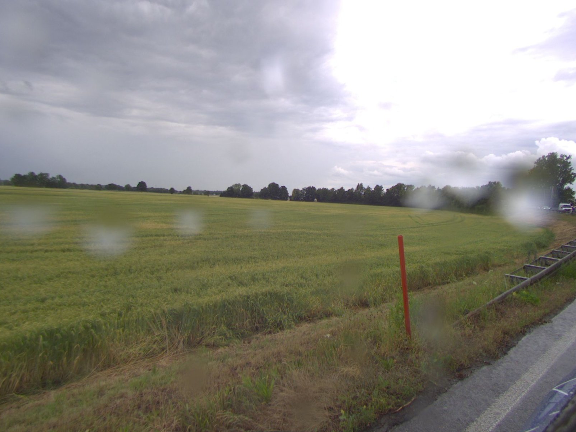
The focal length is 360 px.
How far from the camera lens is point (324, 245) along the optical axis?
18.6m

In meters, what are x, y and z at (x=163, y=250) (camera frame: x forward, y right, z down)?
(14.34, -5.03, 1.34)

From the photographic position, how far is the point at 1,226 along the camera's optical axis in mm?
20777

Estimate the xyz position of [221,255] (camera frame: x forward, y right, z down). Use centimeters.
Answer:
(1310, -245, 141)

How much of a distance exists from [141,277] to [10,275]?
3.08 metres

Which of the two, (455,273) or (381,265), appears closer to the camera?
(381,265)

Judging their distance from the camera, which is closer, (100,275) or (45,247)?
(100,275)

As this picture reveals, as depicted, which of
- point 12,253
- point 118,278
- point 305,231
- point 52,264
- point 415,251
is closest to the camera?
point 118,278

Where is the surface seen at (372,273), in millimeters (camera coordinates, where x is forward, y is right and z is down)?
(10403, 2431, 1604)

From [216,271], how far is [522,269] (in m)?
7.89

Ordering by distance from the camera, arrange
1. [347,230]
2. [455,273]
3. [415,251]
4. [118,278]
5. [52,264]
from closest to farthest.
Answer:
1. [118,278]
2. [52,264]
3. [455,273]
4. [415,251]
5. [347,230]

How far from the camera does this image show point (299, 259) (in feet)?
45.9

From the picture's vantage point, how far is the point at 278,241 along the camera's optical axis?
20.0 meters

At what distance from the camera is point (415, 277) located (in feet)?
36.7

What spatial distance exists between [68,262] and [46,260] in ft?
2.58

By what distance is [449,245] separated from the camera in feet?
69.8

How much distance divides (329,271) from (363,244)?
354 inches

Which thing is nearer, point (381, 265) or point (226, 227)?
point (381, 265)

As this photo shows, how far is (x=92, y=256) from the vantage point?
12.0 meters

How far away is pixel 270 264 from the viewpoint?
40.5ft

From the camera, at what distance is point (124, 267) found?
34.4 feet

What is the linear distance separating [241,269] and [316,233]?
603 inches

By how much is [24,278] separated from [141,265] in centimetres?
298
